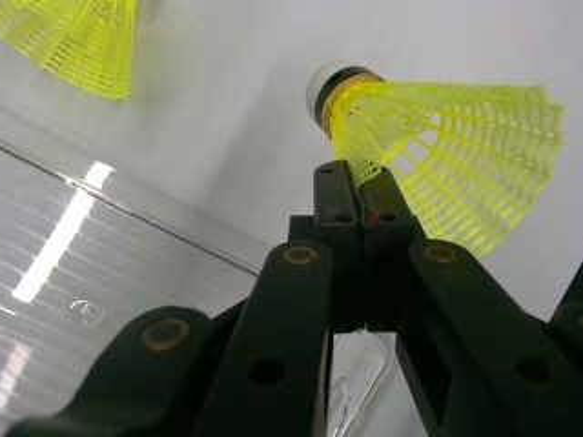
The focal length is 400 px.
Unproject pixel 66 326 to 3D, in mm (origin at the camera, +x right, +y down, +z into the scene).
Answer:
(-118, 57, 218)

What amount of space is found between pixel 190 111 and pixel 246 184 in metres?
0.047

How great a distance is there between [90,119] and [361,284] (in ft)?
0.596

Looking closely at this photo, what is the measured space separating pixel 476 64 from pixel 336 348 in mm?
178

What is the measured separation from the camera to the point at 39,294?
21.7 centimetres

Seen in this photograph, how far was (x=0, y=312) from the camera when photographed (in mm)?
217

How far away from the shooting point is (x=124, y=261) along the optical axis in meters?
0.216

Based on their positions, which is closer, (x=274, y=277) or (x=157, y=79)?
(x=274, y=277)

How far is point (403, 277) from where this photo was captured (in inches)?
3.24

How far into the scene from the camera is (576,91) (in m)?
0.212

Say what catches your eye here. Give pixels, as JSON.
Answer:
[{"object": "mesh", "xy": [450, 155]}]

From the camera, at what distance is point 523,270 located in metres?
0.220

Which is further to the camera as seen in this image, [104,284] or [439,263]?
[104,284]

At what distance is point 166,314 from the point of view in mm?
66

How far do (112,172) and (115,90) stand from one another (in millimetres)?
41

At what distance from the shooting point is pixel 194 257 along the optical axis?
0.217m

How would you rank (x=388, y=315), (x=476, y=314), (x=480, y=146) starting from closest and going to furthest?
(x=476, y=314) < (x=388, y=315) < (x=480, y=146)

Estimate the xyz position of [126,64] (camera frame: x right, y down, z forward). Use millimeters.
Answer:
(-78, -74, 195)
